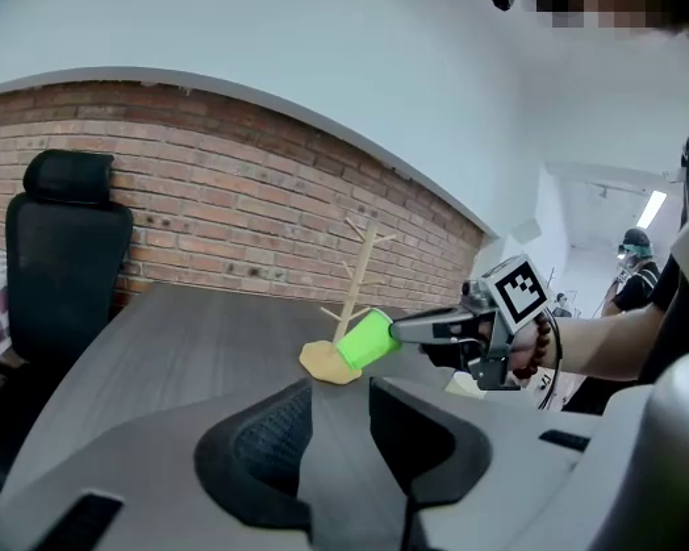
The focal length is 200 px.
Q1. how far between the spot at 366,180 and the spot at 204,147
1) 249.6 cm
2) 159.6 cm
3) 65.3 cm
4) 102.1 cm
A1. 3)

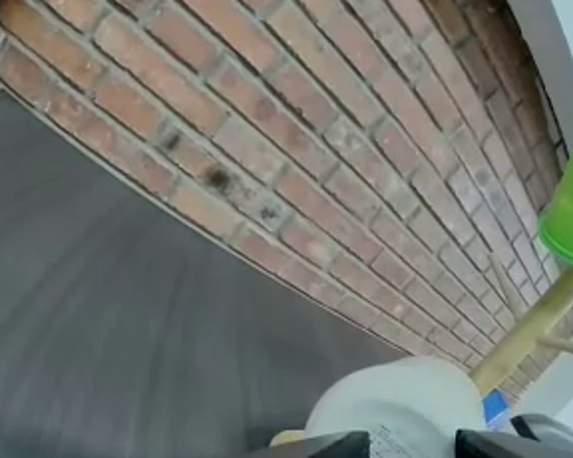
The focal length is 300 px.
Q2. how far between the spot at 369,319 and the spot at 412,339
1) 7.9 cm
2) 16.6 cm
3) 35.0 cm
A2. 2)

